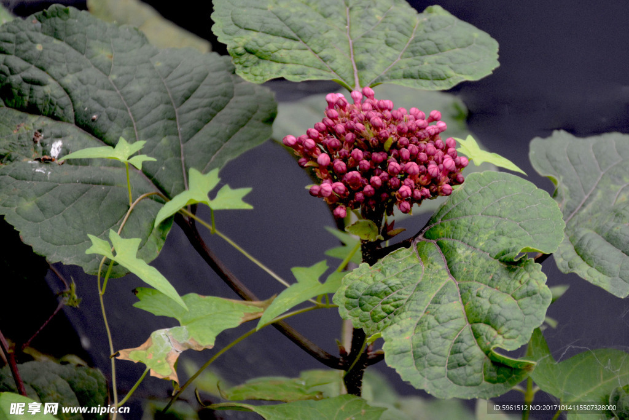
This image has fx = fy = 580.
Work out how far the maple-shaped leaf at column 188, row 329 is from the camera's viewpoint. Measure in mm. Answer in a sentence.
I'd say 297 mm.
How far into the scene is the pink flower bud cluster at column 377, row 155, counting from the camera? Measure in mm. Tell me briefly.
Looks like 268 mm.
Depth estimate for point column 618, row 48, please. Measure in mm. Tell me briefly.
Estimated at 381 mm.
